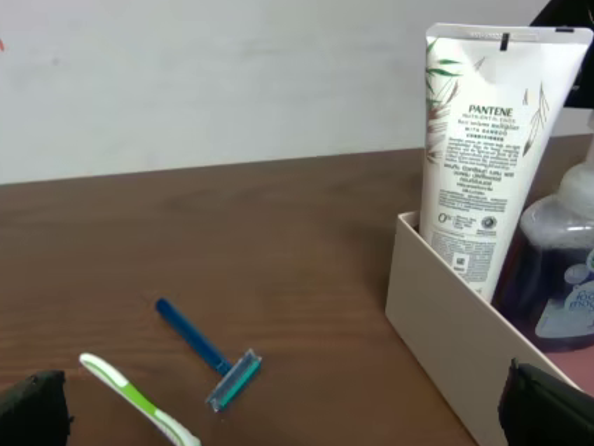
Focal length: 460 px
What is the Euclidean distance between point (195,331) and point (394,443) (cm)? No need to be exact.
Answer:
~16cm
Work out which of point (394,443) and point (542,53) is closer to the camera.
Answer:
point (542,53)
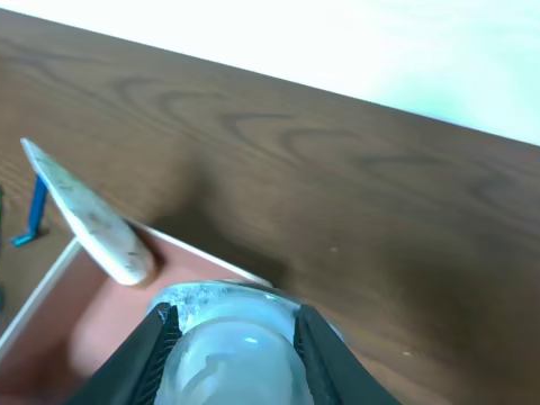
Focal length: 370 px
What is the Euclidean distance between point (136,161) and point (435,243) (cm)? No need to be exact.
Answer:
~39cm
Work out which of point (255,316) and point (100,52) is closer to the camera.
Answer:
point (255,316)
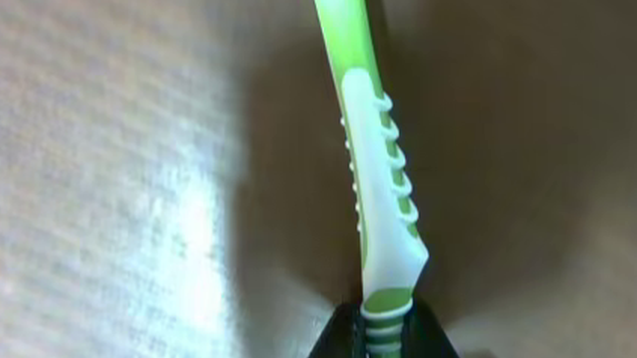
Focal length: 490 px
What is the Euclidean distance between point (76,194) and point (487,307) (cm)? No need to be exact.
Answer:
~8cm
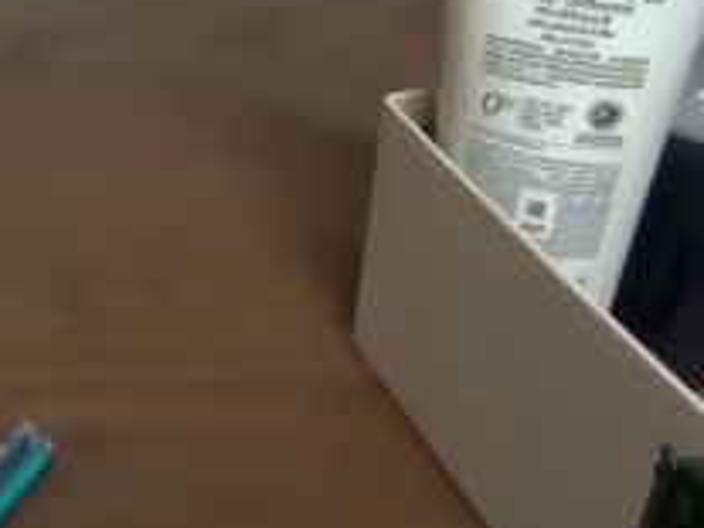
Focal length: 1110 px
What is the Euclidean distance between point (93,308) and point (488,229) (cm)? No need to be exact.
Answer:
~15cm
